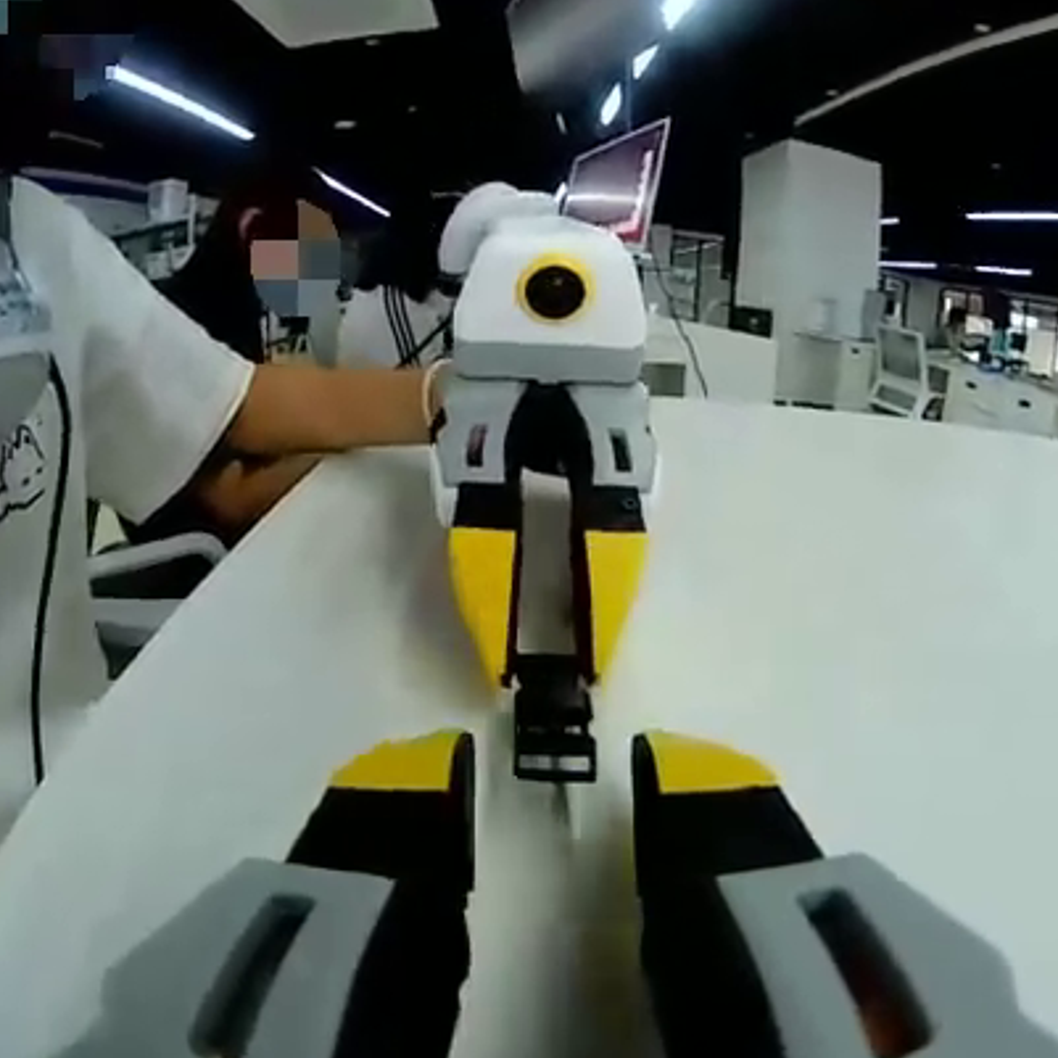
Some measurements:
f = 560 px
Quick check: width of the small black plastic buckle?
2.0 cm
